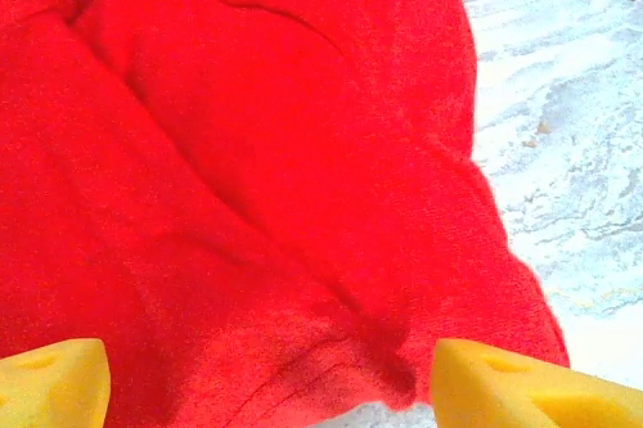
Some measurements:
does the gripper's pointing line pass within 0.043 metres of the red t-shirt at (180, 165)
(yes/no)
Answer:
yes
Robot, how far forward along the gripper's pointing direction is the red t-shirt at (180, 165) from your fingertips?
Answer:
around 0.066 metres
